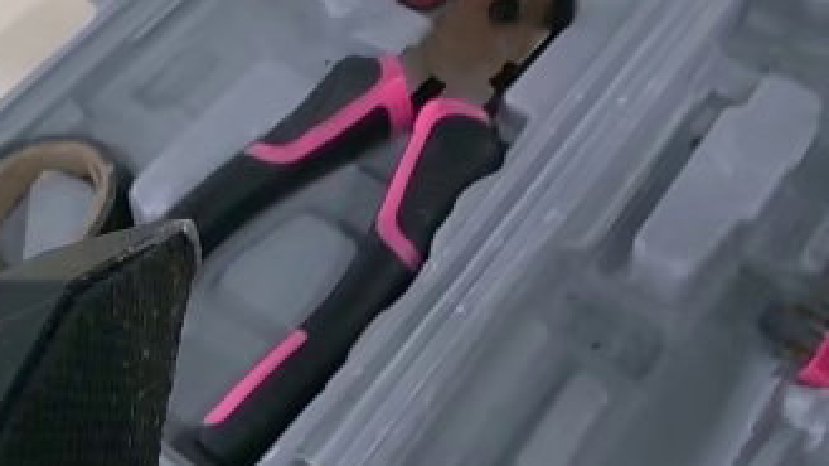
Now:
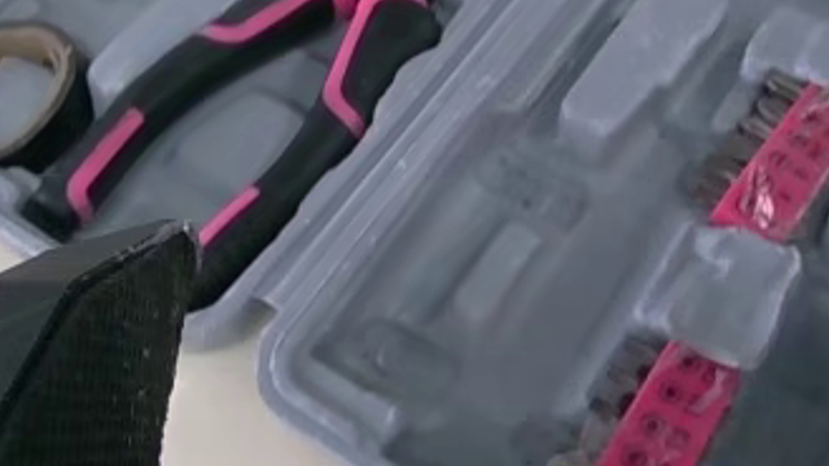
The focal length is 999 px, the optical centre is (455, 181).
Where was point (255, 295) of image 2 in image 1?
[300, 457]
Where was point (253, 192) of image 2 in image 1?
[300, 336]
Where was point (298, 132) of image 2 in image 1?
[350, 263]
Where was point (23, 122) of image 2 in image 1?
[62, 245]
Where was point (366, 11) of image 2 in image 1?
[425, 130]
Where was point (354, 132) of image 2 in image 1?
[409, 267]
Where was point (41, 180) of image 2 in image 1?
hidden
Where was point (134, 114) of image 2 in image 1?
hidden
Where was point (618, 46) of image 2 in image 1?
[698, 173]
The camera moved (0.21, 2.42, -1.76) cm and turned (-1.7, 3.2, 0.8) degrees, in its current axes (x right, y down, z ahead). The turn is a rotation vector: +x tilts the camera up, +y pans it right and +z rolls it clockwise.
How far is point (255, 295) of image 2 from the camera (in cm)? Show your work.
Match in image 1: (300, 457)
Lens distortion: small
Without the rotation = (300, 457) rotated by (1.7, -3.2, -0.8) degrees = (247, 430)
Shift in y = 430 - 295 = 135 px
Pixels from centre = 430 - 181 = 249 px
Depth = (focal length * move down - pixels from centre * move ahead) / shift = (999 * 2.42 - 249 * (-1.76)) / 135 = (2417.58 - (-438.24)) / 135 = 2855.82 / 135 = 21.2 cm
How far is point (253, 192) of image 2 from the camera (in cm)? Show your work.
Match in image 1: (300, 336)
Lens distortion: small
Without the rotation = (300, 336) rotated by (1.7, -3.2, -0.8) degrees = (245, 310)
Shift in y = 310 - 192 = 118 px
Pixels from centre = 310 - 181 = 129 px
Depth = (focal length * move down - pixels from centre * move ahead) / shift = (999 * 2.42 - 129 * (-1.76)) / 118 = (2417.58 - (-227.04)) / 118 = 2644.62 / 118 = 22.4 cm
